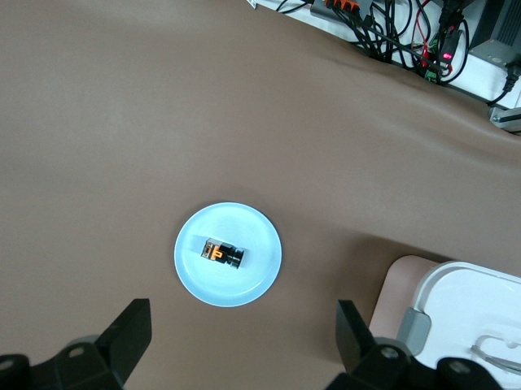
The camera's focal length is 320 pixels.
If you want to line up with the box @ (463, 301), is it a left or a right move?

right

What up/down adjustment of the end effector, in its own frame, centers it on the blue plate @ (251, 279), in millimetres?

120 millimetres down

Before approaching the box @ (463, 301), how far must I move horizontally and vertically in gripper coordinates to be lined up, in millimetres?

299 millimetres right and 112 millimetres down

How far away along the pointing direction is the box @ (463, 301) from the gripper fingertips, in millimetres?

roughly 278 millimetres

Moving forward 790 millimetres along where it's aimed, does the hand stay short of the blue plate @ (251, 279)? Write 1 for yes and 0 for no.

0

